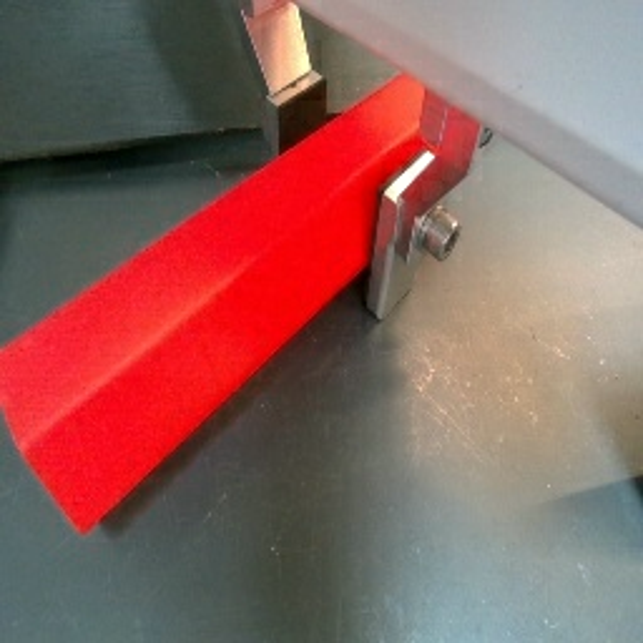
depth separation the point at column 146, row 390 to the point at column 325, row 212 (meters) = 0.020
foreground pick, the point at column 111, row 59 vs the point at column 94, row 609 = point at column 94, row 609
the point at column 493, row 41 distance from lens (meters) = 0.062
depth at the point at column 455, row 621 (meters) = 0.096
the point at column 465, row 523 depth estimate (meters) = 0.107
